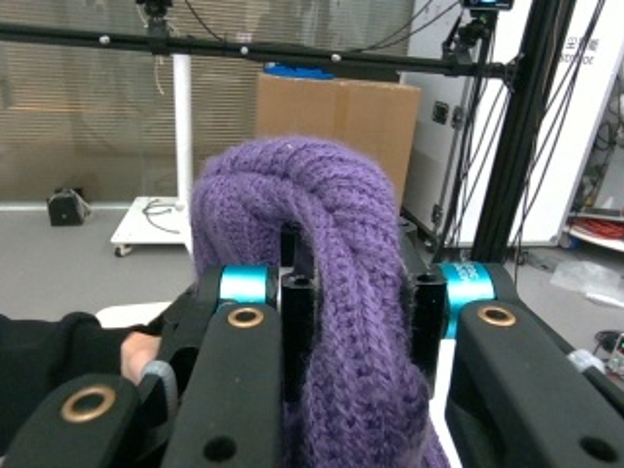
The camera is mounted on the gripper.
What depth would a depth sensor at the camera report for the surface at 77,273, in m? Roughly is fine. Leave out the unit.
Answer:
1.8
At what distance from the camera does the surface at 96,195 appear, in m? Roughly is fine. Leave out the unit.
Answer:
2.4
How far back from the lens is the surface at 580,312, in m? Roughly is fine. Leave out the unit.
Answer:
1.9
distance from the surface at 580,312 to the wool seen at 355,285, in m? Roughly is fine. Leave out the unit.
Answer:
2.2
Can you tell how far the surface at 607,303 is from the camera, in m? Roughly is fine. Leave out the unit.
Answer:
2.0
